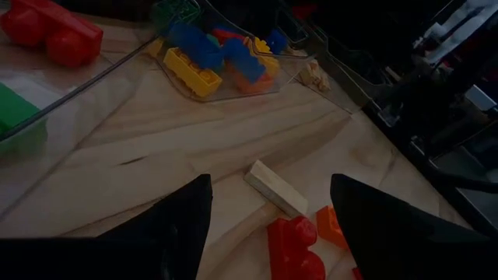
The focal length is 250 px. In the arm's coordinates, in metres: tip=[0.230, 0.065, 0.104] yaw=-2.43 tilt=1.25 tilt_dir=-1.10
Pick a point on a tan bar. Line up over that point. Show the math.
Tan bar: at (275, 187)
Where the gripper would land: (165, 273)
Error right in the image ≈ 0.093 m
Error up in the image ≈ 0.103 m
Image right, in the arm's axes = (cos(yaw), sin(yaw)) = (cos(-2.43), sin(-2.43)) = (-0.757, -0.653)
Image up, in the arm's axes = (-sin(yaw), cos(yaw)) = (0.653, -0.757)
Move = error right × image right + error up × image up = 0.093 × (-0.757, -0.653) + 0.103 × (0.653, -0.757) = (-0.003, -0.139) m
Goal = tip + move = (0.230, 0.065) + (-0.003, -0.139) = (0.227, -0.074) m
Distance to move = √((-0.003)² + (-0.139)²) = 0.139 m
Lined up before moving (within 0.02 m)? 0.139 ≥ 0.02, so no
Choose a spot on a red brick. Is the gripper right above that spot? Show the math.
Red brick: at (296, 245)
Where the gripper would land: (165, 273)
Error right in the image ≈ 0.101 m
Error up in the image ≈ 0.036 m
Image right, in the arm's axes = (cos(yaw), sin(yaw)) = (cos(-2.43), sin(-2.43)) = (-0.757, -0.653)
Image up, in the arm's axes = (-sin(yaw), cos(yaw)) = (0.653, -0.757)
Move = error right × image right + error up × image up = 0.101 × (-0.757, -0.653) + 0.036 × (0.653, -0.757) = (-0.053, -0.093) m
Goal = tip + move = (0.230, 0.065) + (-0.053, -0.093) = (0.177, -0.028) m
Distance to move = √((-0.053)² + (-0.093)²) = 0.107 m
Lined up (within 0.02 m)? 0.107 ≥ 0.02, so no
